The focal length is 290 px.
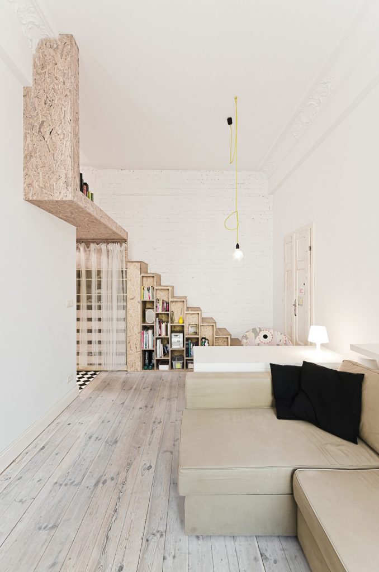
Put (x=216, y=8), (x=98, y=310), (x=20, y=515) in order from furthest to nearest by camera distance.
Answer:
(x=98, y=310), (x=216, y=8), (x=20, y=515)

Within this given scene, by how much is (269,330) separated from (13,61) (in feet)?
12.8

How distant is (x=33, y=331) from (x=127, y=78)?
2.55 meters

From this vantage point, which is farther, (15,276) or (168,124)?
(168,124)

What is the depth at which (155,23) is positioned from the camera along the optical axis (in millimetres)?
2166

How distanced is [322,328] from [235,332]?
2.52 meters

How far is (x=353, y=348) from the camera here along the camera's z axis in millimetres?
2092

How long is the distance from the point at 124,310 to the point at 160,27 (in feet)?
11.1

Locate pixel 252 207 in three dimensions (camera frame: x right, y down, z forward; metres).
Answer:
(1.11, -1.38, 5.00)

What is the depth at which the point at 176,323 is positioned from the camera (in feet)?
14.8

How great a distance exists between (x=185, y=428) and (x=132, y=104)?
3.26 metres

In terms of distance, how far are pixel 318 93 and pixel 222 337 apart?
3.32 m

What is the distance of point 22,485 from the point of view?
1938 millimetres

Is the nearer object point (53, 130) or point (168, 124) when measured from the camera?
point (53, 130)

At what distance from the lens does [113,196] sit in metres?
4.96

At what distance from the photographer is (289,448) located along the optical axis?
1.57m

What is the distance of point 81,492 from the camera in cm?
186

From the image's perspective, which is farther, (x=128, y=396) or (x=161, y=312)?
(x=161, y=312)

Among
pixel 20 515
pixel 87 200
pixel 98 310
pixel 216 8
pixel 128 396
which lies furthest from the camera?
pixel 98 310

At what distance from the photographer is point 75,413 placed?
3033 millimetres

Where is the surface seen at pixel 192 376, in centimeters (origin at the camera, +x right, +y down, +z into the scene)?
(2, 70, 220)

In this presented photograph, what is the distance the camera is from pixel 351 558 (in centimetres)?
98

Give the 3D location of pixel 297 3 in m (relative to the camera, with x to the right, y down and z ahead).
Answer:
(0.76, -2.00, 2.02)
